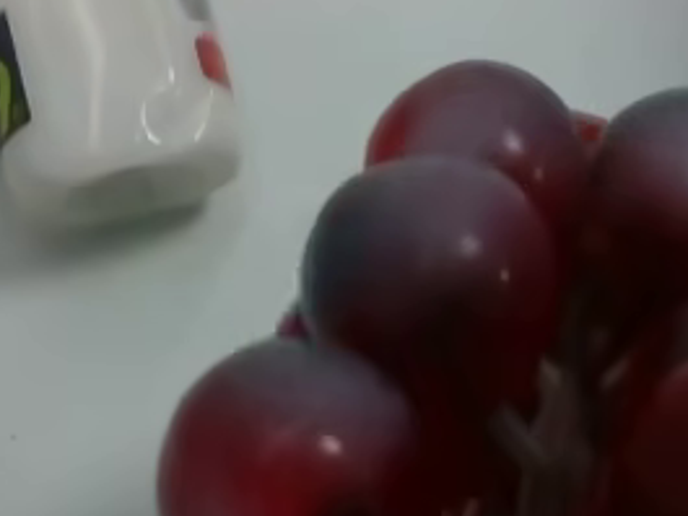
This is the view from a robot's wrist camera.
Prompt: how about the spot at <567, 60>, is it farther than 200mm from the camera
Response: yes

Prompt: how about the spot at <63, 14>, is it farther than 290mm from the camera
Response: yes

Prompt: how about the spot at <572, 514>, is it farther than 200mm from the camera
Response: no

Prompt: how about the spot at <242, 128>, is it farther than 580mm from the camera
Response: no

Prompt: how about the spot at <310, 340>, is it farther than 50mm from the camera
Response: yes

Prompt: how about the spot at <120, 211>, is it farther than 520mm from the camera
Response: no

